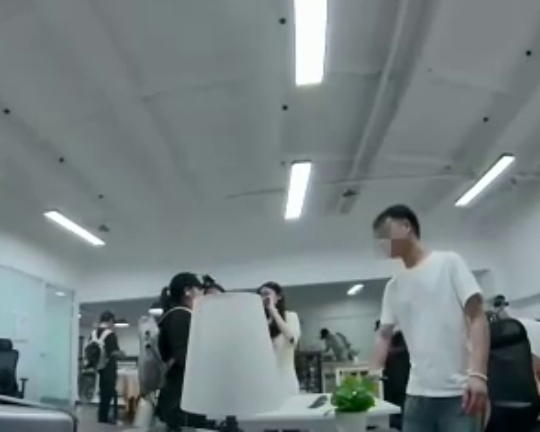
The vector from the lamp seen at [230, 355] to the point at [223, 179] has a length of 3.96 m.
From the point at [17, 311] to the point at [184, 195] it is 3.17 m.
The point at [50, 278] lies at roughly 3.61 m from the camera.
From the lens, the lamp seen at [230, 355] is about 0.34 m away.
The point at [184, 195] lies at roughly 4.36 m from the camera.
